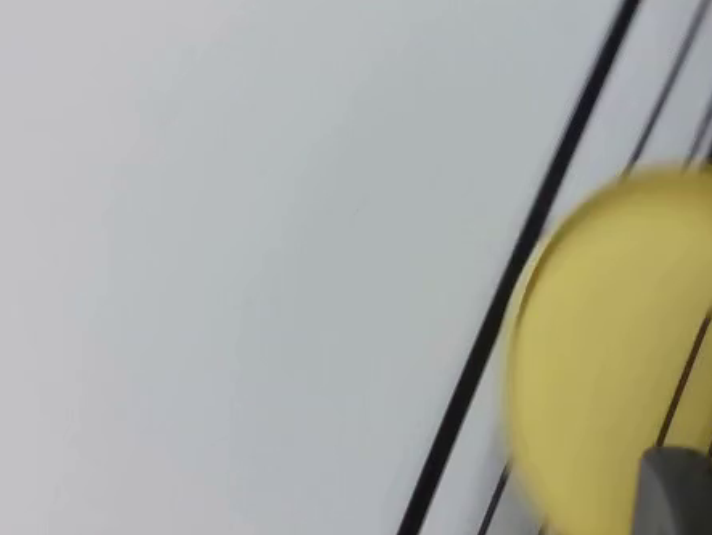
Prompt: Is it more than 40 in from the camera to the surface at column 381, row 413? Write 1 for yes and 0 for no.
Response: 0

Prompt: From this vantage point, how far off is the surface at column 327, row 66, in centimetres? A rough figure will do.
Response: Somewhere near 49 cm.

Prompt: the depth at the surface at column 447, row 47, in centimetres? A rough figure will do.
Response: Approximately 52 cm.

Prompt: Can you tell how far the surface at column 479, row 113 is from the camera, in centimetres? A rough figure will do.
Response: Somewhere near 53 cm.

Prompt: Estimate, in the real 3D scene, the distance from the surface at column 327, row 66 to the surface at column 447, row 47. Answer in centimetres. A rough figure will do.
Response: They're about 7 cm apart.

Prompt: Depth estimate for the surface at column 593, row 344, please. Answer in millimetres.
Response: The camera is 467 mm from the surface at column 593, row 344.

